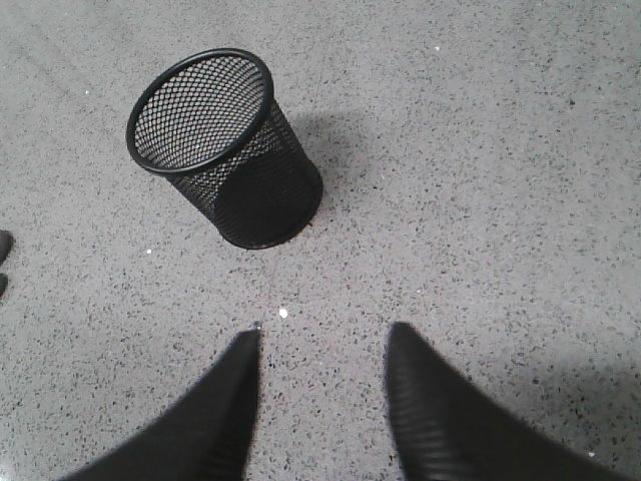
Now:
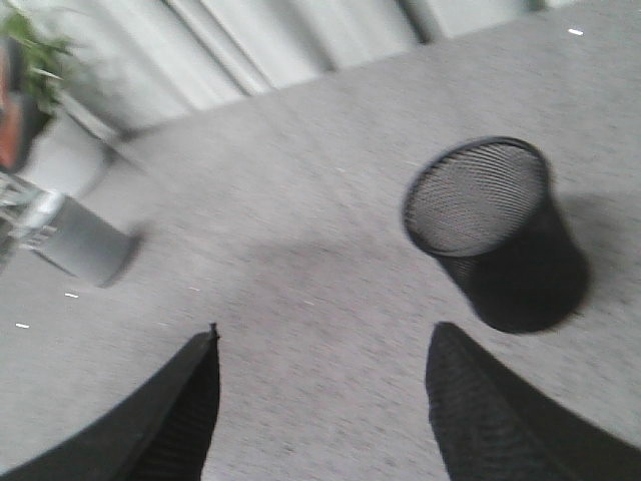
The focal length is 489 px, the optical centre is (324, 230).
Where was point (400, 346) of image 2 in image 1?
[146, 275]
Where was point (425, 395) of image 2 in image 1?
[168, 320]
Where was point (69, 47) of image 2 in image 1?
out of view
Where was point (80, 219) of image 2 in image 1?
out of view
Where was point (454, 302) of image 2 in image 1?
[200, 225]
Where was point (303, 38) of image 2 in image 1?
out of view
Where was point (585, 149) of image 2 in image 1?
[325, 71]
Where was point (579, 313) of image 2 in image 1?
[310, 223]
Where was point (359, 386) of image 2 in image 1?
[100, 322]
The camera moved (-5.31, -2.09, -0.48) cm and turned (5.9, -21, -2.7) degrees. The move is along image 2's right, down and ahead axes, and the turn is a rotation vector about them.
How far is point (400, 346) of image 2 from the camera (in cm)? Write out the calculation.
In image 1: (146, 275)
Lens distortion: small
With the camera's turn undone = (146, 275) rotated by (-5.9, 21, 2.7) degrees = (329, 319)
Parallax in x = 329 - 400 = -71 px
Pixels from centre = 329 - 324 = 5 px
Depth = (focal length · move right - pixels from centre · move ahead) / parallax = (489 · (-5.31) - 5 · (-0.48)) / (-71) = (-2596.59 - (-2.4)) / (-71) = -2594.19 / (-71) = 36.5 cm
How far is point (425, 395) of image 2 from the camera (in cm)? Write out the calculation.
In image 1: (168, 320)
Lens distortion: small
With the camera's turn undone = (168, 320) rotated by (-5.9, 21, 2.7) degrees = (346, 365)
Parallax in x = 346 - 425 = -79 px
Pixels from centre = 346 - 324 = 22 px
Depth = (focal length · move right - pixels from centre · move ahead) / parallax = (489 · (-5.31) - 22 · (-0.48)) / (-79) = (-2596.59 - (-10.56)) / (-79) = -2586.03 / (-79) = 32.7 cm
